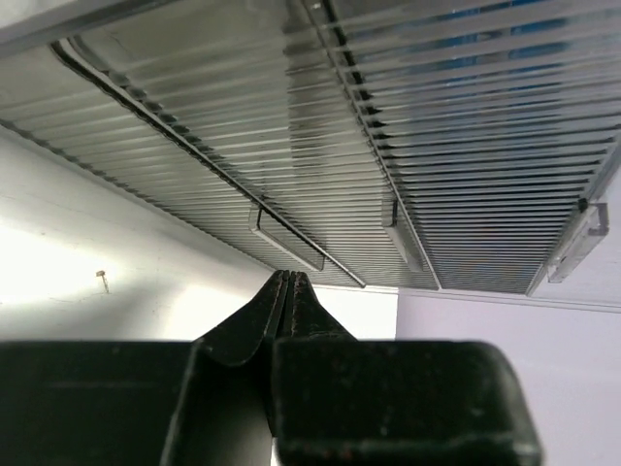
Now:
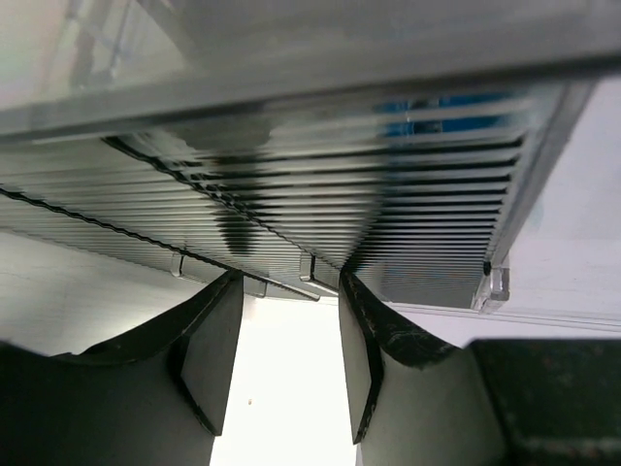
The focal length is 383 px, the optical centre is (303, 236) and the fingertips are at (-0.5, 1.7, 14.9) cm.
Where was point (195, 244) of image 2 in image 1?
[273, 182]
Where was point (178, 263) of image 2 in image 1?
[255, 217]
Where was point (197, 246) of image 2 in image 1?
[275, 186]
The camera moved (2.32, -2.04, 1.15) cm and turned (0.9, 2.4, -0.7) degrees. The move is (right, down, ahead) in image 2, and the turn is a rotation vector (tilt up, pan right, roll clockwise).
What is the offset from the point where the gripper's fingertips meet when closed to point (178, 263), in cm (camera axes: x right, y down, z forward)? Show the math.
Same point in image 1: (255, 217)
Lens distortion: small
Corrected for the turn = (255, 217) rotated by (-0.9, -2.4, 0.7) degrees = (239, 222)
Parallax in x = 239 - 178 = 61 px
Pixels from centre = 239 - 303 = -64 px
Depth = (focal length · move right - pixels from centre · move ahead) / parallax = (383 · 2.32 - (-64) · 1.15) / 61 = (888.56 - (-73.6)) / 61 = 962.16 / 61 = 15.8 cm
Right of the camera = (x - centre x) · depth / focal length = (178 - 303) · 15.8 / 383 = -5.2 cm
Down from the camera = (y - centre y) · depth / focal length = (263 - 236) · 15.8 / 383 = 1.1 cm
Offset = (right, down, depth) - fingertips = (-5.2, 1.1, 15.8) - (-0.5, 1.7, 14.9) = (-4.7, -0.6, 0.9) cm
Would closing now pinch that exact spot? maybe
